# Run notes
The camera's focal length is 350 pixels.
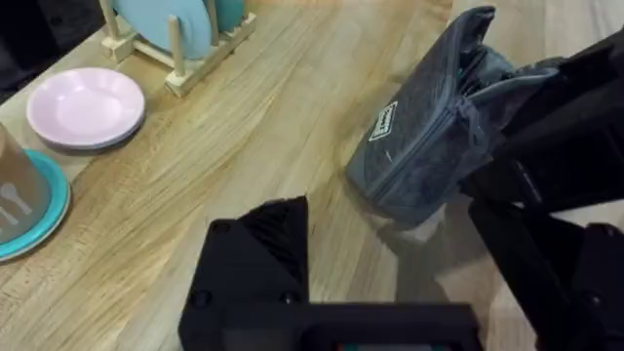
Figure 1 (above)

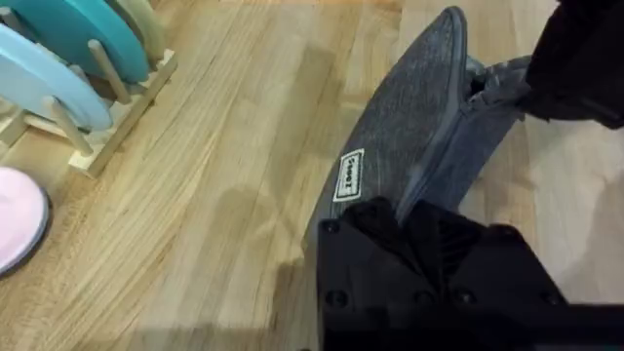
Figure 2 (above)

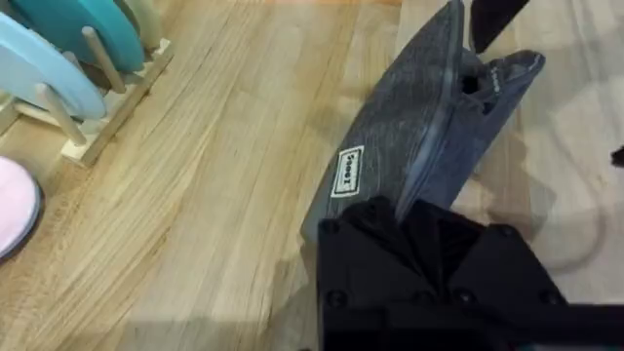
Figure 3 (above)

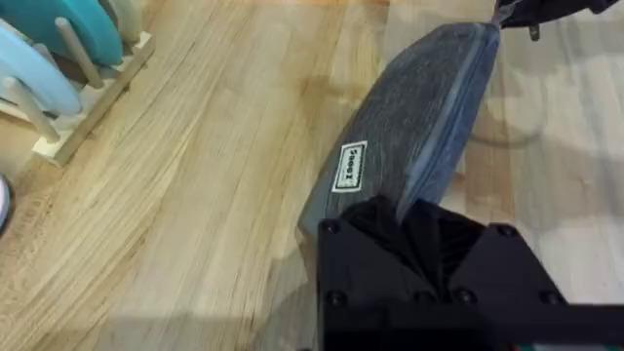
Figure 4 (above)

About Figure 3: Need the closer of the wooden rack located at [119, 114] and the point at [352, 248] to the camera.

the point at [352, 248]

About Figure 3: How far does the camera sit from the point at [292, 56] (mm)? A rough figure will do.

~338 millimetres

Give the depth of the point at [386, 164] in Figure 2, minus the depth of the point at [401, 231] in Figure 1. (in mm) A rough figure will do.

-75 millimetres

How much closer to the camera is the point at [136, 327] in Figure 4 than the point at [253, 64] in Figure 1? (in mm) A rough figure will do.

143 millimetres

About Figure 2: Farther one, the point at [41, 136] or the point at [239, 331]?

the point at [41, 136]

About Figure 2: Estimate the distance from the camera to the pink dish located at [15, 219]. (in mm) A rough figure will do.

~225 millimetres

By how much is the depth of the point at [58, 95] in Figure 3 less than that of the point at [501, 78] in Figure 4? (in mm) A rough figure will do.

171 millimetres

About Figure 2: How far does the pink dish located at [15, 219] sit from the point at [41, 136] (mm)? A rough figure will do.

~72 millimetres

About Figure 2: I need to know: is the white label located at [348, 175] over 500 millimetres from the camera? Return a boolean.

false

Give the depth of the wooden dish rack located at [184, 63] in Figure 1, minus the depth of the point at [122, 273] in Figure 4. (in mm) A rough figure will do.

92 millimetres

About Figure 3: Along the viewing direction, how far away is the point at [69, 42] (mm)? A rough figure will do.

~248 millimetres

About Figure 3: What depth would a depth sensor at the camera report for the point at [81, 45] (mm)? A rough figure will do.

~244 millimetres

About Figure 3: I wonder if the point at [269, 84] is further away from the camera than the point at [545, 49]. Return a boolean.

false

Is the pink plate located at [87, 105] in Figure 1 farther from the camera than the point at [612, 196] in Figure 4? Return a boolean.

false

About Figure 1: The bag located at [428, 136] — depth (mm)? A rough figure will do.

~238 millimetres

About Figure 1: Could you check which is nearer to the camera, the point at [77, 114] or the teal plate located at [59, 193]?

the teal plate located at [59, 193]

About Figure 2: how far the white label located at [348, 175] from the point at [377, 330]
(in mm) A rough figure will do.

~143 millimetres

